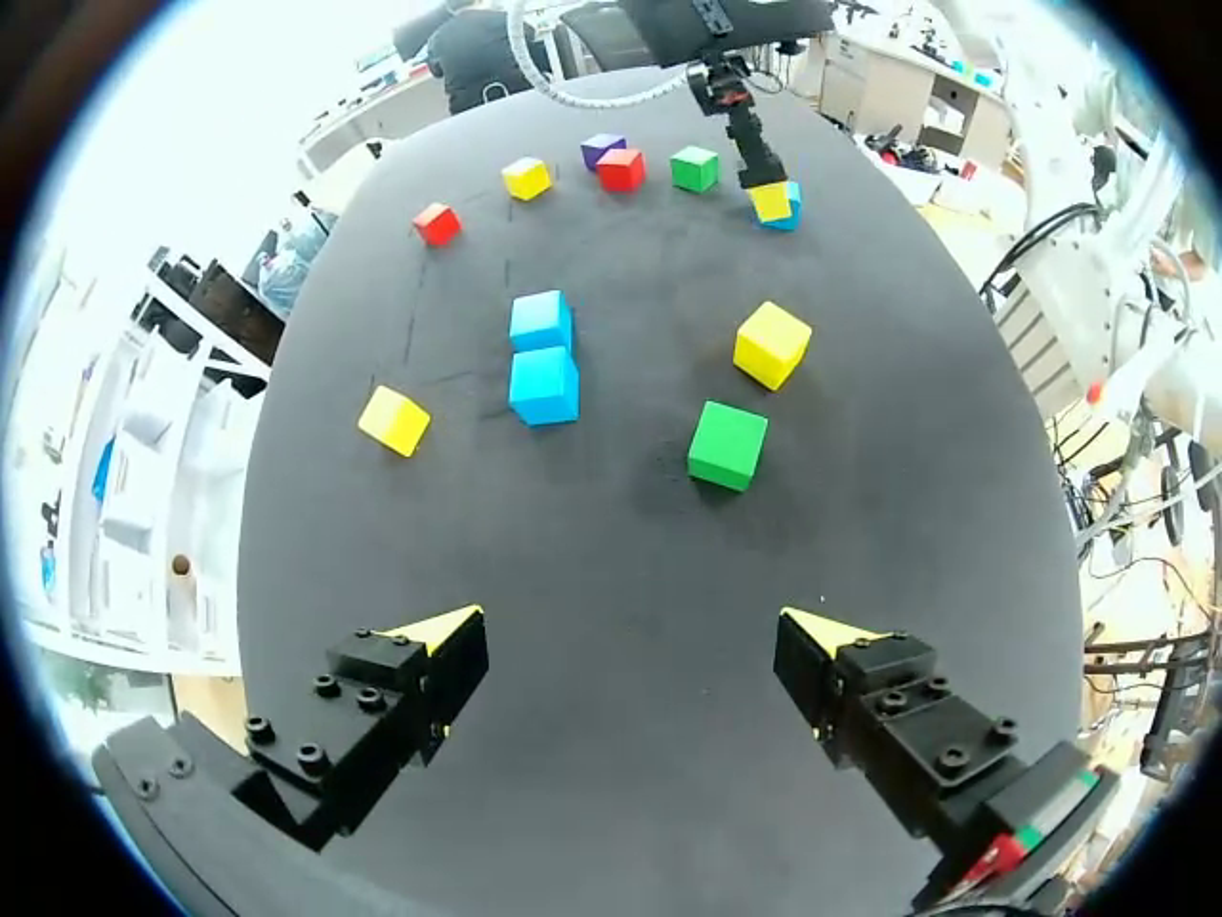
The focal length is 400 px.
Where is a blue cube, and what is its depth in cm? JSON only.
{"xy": [545, 383], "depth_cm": 19.8}
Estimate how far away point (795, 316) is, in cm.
22.6
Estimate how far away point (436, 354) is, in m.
0.255
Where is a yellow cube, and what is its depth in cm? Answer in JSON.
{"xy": [770, 344], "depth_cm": 18.7}
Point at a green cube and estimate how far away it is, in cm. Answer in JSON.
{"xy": [722, 457], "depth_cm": 17.4}
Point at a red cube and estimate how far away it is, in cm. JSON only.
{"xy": [621, 167], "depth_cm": 26.4}
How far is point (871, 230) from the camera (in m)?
0.246
